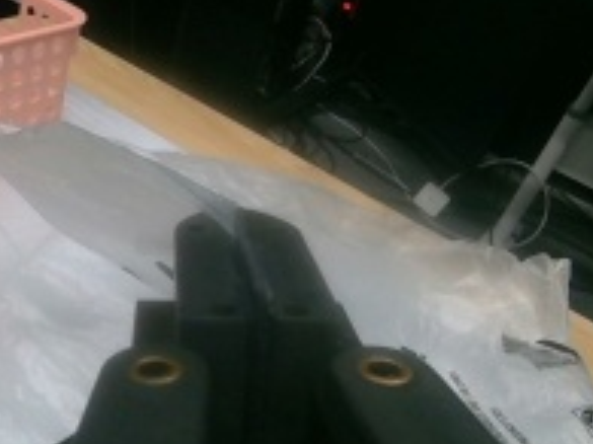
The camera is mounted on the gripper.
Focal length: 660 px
> Using depth, how far is point <326, 123> from point <7, 95>?
1.67m
> Assess if point <472, 31> is at a larger distance from the camera than point <199, 405>. (yes/no)
yes
> Pick the nearer of point <561, 193> and point <235, 156>.
point <235, 156>
> What's the depth of point <253, 31> in this frame?
1.63m
> camera to point <326, 123> distance pls
2.02m
